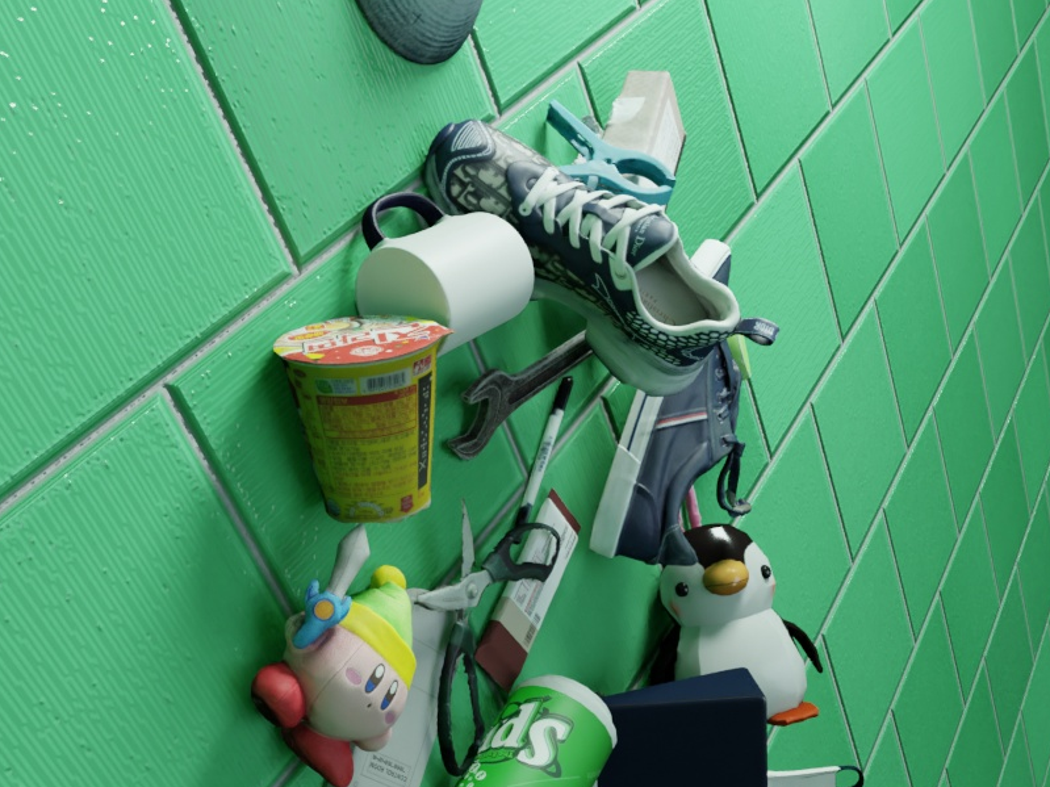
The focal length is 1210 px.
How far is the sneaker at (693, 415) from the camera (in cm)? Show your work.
Opposite edges: (728, 247), (630, 559)
Real size parallel to the image plane ≈ 28.0 cm
Apparent size = sqrt((728 - 630)^2 + (559 - 247)^2) = 327 px
Depth = focal length * real size / apparent size = 1210 * 28.0 / 327 = 103.6 cm
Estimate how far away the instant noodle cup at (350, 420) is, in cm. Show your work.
Opposite edges: (361, 317), (361, 523)
Real size parallel to the image plane ≈ 12.8 cm
Apparent size = 523 - 317 = 206 px
Depth = focal length * real size / apparent size = 1210 * 12.8 / 206 = 75.2 cm
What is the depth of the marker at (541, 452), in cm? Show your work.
Opposite edges: (569, 376), (520, 526)
Real size parallel to the image plane ≈ 12.6 cm
Apparent size = sqrt((569 - 520)^2 + (526 - 376)^2) = 158 px
Depth = focal length * real size / apparent size = 1210 * 12.6 / 158 = 96.5 cm
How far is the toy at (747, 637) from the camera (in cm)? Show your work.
Opposite edges: (685, 530), (815, 716)
Real size parallel to the image plane ≈ 21.0 cm
Apparent size = sqrt((815 - 685)^2 + (716 - 530)^2) = 227 px
Depth = focal length * real size / apparent size = 1210 * 21.0 / 227 = 111.9 cm
